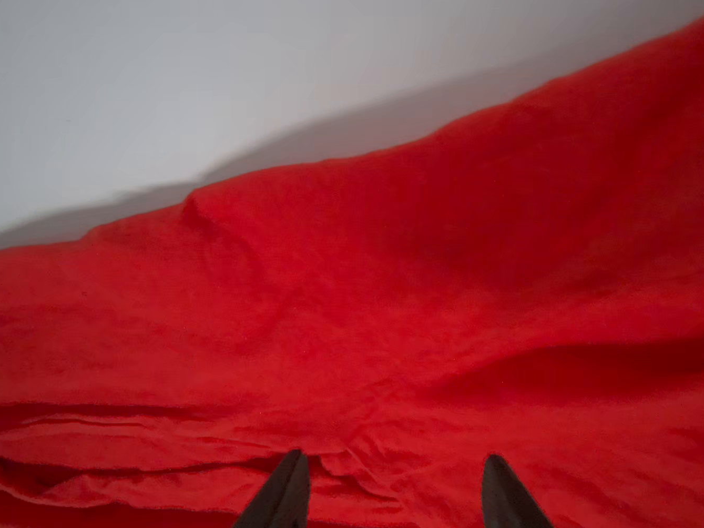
**I want to know how far the surface at <182, 410> is from the camera.
A. 33 centimeters
B. 12 centimeters
C. 54 centimeters
D. 20 centimeters**
D

**Depth reading at the surface at <216, 396>?
A. 19 centimeters
B. 5 centimeters
C. 10 centimeters**
A

**Distance, the surface at <499, 340> to the surface at <216, 396>?
A. 30 centimeters
B. 14 centimeters
C. 7 centimeters**
B

